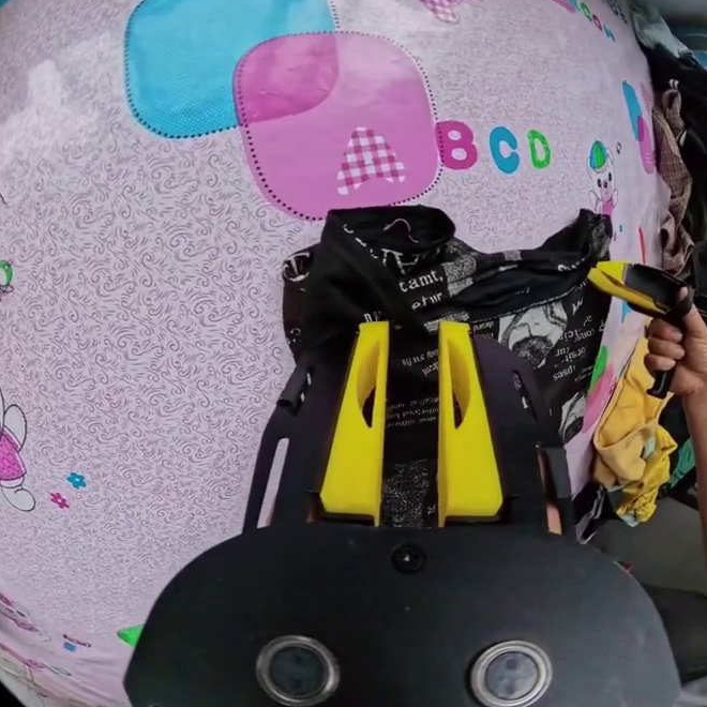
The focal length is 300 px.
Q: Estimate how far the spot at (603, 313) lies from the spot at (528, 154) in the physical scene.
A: It comes to 268 millimeters.
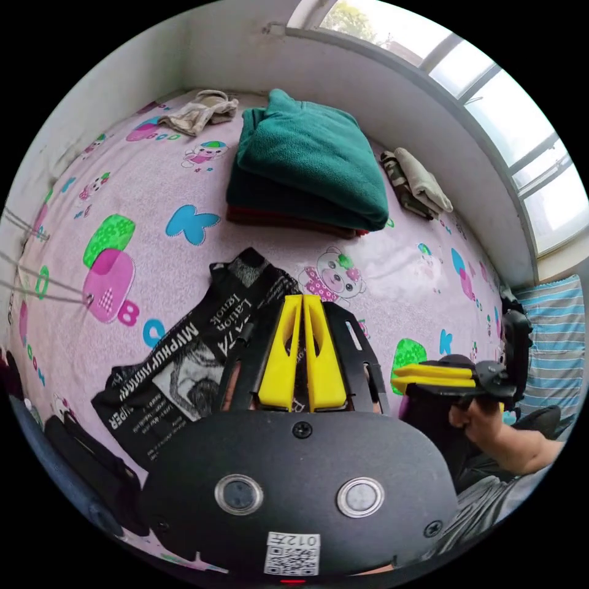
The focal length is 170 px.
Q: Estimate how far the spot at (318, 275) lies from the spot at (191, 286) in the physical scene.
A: It comes to 220 millimeters.
